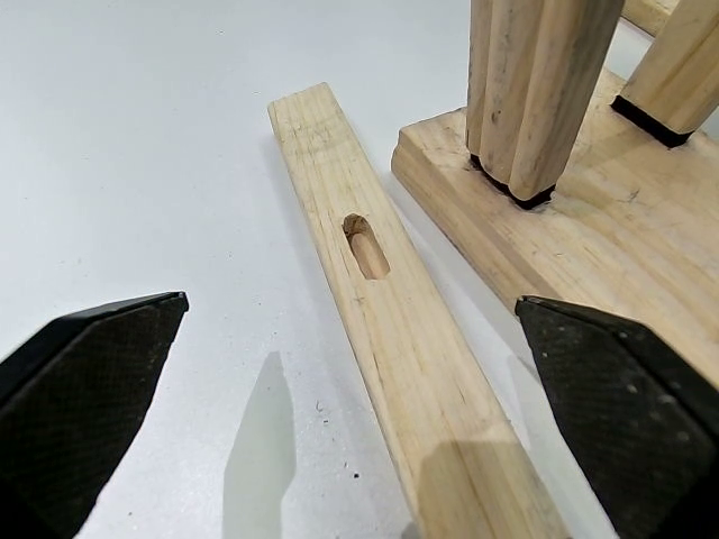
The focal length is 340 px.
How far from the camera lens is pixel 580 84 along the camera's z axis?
9.1 cm

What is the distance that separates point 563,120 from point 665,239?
2.74 inches

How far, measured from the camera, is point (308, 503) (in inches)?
4.23

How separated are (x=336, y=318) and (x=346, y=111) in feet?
0.45

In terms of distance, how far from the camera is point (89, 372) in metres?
0.06

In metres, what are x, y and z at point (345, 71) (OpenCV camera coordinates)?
(-0.009, -0.146, 0.230)

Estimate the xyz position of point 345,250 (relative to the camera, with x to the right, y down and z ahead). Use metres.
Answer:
(-0.005, -0.014, 0.130)

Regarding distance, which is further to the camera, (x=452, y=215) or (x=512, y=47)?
(x=452, y=215)

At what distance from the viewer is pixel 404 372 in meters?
0.11

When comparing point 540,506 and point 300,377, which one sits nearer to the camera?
point 540,506

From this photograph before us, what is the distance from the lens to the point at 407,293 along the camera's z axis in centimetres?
12.0

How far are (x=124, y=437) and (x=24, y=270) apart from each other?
0.422 ft

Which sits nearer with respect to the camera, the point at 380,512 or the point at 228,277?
the point at 380,512

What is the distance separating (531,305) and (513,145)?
6.2 cm

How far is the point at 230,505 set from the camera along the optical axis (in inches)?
4.22

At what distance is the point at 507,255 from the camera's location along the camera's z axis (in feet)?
0.42

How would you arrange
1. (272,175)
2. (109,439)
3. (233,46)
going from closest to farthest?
(109,439) < (272,175) < (233,46)

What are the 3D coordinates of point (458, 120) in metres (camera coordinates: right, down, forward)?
(0.047, -0.079, 0.162)

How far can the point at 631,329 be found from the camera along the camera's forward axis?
0.202 ft

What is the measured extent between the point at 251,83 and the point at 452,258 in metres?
0.17

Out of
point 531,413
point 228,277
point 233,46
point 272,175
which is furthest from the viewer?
point 233,46

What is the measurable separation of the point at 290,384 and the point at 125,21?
12.16 inches

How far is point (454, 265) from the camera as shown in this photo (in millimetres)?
153
